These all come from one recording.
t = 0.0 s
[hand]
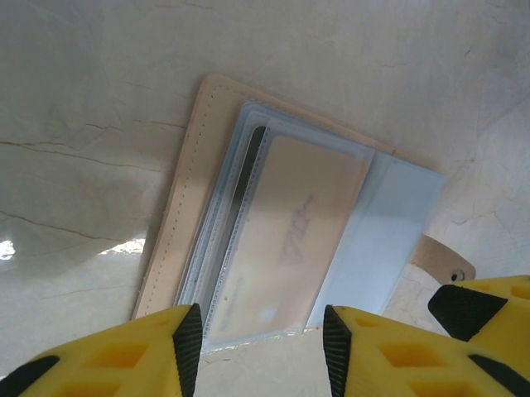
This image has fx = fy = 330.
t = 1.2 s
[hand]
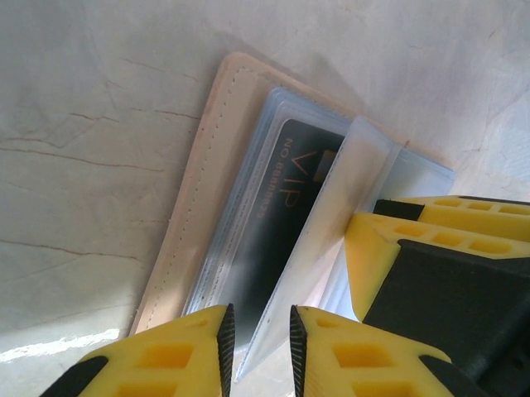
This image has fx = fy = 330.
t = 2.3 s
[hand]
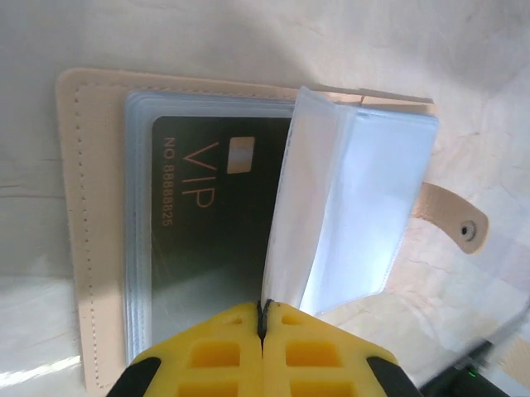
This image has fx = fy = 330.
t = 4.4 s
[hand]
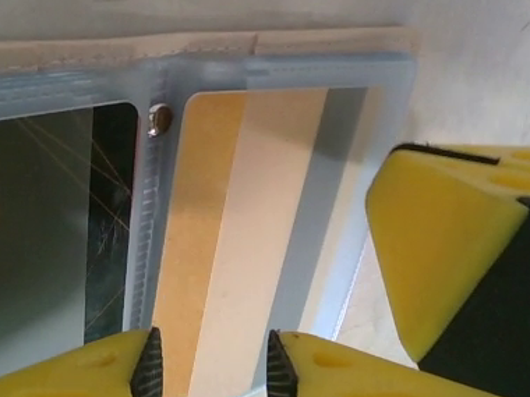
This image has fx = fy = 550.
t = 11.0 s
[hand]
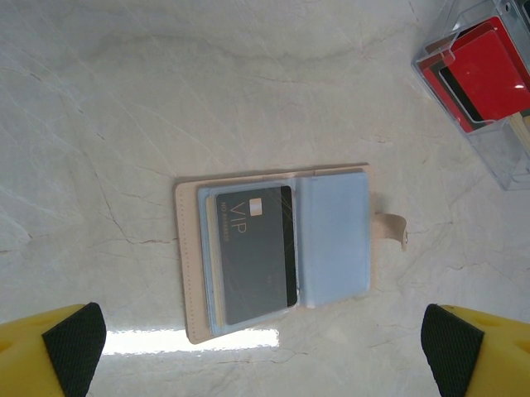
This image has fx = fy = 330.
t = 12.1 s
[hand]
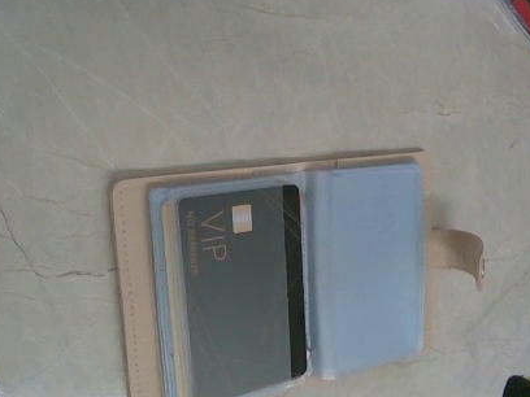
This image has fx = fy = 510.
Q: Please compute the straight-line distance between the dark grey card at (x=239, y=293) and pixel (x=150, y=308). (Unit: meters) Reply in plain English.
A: The estimated distance from pixel (x=150, y=308) to the dark grey card at (x=239, y=293) is 0.036 metres.
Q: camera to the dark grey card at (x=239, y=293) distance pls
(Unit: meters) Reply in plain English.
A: Seen from the camera, the dark grey card at (x=239, y=293) lies at a depth of 0.207 metres.
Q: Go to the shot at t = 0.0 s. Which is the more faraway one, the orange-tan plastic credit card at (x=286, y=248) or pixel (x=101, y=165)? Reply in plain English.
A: Of the orange-tan plastic credit card at (x=286, y=248) and pixel (x=101, y=165), the camera is farther from the orange-tan plastic credit card at (x=286, y=248).
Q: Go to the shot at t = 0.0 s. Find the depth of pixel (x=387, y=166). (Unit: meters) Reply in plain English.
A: Along the camera's viewing axis, pixel (x=387, y=166) is 0.154 metres out.
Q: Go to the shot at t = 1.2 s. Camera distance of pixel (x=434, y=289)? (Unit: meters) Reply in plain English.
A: Along the camera's viewing axis, pixel (x=434, y=289) is 0.094 metres out.
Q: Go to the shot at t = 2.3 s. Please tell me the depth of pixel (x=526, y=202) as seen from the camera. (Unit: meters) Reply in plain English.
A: Pixel (x=526, y=202) appears at a camera distance of 0.314 metres.
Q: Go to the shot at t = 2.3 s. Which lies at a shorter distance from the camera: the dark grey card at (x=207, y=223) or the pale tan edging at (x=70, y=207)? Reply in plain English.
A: In the depth comparison of the dark grey card at (x=207, y=223) and the pale tan edging at (x=70, y=207), the closer one is the pale tan edging.
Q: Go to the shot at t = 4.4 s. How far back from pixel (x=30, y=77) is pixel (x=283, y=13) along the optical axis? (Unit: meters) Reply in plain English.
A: Pixel (x=283, y=13) sits deeper in the scene than pixel (x=30, y=77), by 0.033 metres.
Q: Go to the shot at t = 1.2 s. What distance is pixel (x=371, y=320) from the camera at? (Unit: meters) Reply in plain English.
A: Pixel (x=371, y=320) is at a depth of 0.112 metres.
